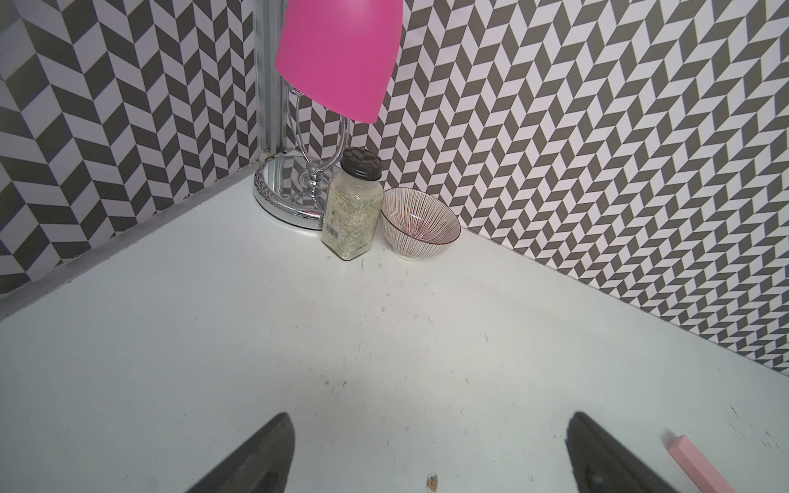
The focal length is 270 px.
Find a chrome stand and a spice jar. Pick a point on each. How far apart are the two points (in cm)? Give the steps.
Chrome stand: at (291, 178), depth ≈ 39.0 cm
Spice jar: at (354, 201), depth ≈ 29.0 cm
Offset in the image plane ≈ 12.7 cm
Depth offset = 39.0 - 29.0 = 10.0 cm
Straight-line distance = √(offset in the image plane² + depth offset²) = √(12.7² + 10.0²) = 16.2 cm
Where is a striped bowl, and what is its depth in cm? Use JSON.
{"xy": [420, 223], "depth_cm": 41.4}
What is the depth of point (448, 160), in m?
0.467
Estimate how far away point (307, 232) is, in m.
0.354
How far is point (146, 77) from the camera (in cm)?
28.4
